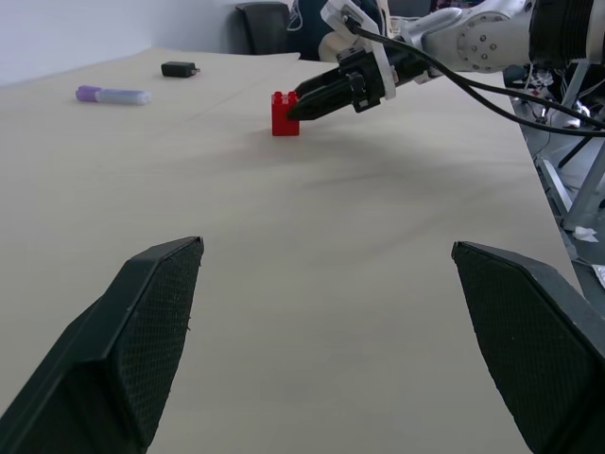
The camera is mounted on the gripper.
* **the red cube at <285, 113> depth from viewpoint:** 41 cm.
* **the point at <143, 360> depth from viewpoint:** 7 cm.
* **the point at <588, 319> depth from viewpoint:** 6 cm.
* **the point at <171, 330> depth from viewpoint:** 8 cm.
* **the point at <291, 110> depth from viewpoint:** 41 cm.
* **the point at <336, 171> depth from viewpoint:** 36 cm.
